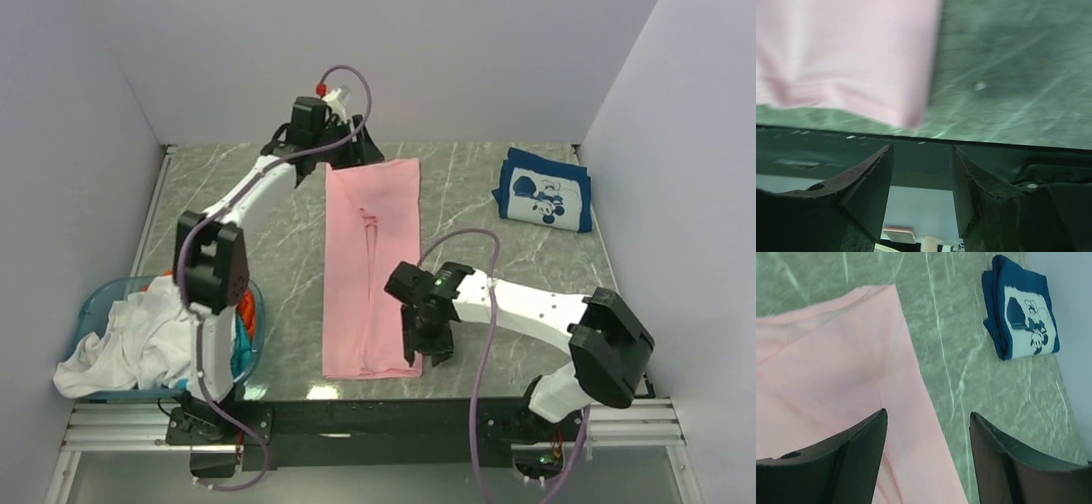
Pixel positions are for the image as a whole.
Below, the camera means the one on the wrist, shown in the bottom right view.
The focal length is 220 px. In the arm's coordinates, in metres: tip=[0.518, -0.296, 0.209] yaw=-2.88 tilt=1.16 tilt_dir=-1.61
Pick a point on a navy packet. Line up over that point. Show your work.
Navy packet: pixel (1022, 309)
Where the gripper would land: (855, 422)
Offset right in the picture ≈ 0.335 m
Offset up in the picture ≈ 0.260 m
Picture right, in the arm's axes = (cos(yaw), sin(yaw)) = (cos(-2.88), sin(-2.88)) = (-0.966, -0.259)
Picture up, in the arm's axes = (-sin(yaw), cos(yaw)) = (0.259, -0.966)
Move = offset right * picture right + offset up * picture up = 0.335 * (-0.966, -0.259) + 0.260 * (0.259, -0.966) = (-0.256, -0.338) m
New position = tip + move = (0.518, -0.296) + (-0.256, -0.338) = (0.262, -0.634) m
Distance to move = sqrt((-0.256)^2 + (-0.338)^2) = 0.424 m
Lined up before the move (within 0.02 m)? 0.424 >= 0.02, so no
